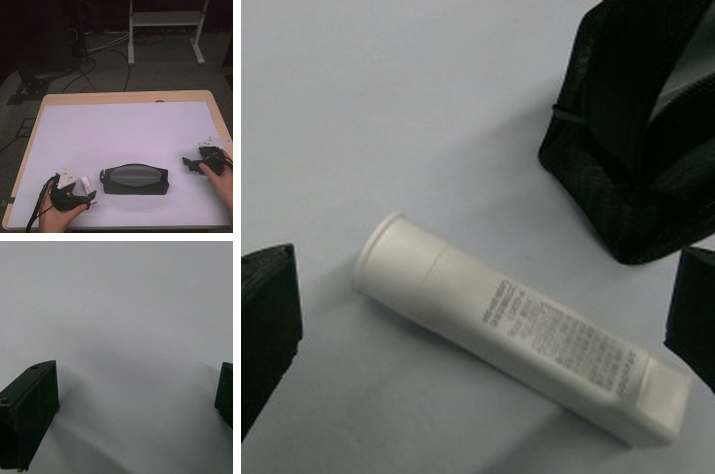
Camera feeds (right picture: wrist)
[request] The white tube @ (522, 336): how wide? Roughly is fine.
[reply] 22 millimeters
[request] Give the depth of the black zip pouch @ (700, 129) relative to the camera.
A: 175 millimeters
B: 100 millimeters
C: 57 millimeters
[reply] B
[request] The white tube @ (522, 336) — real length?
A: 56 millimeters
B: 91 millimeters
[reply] B
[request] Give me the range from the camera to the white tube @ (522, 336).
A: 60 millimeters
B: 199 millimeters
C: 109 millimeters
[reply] C
